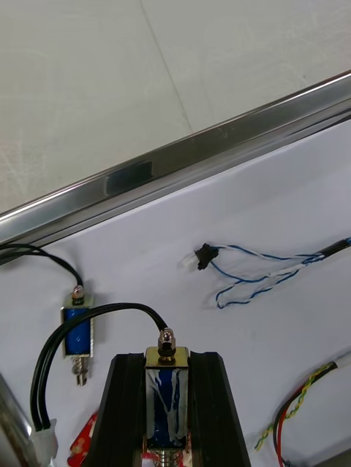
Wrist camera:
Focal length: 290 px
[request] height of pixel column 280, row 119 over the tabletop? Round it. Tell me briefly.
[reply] It's 3 centimetres up.
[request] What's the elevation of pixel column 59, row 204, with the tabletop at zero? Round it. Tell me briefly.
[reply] It's 3 centimetres up.
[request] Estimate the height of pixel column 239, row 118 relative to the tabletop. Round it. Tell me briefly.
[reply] It's 3 centimetres up.
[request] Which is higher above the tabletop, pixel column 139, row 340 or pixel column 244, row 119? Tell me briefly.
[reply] Pixel column 244, row 119 is higher.
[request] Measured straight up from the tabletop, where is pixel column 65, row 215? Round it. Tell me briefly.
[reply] It's 3 centimetres up.
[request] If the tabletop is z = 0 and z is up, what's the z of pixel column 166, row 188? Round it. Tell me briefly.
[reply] It's 0 centimetres up.
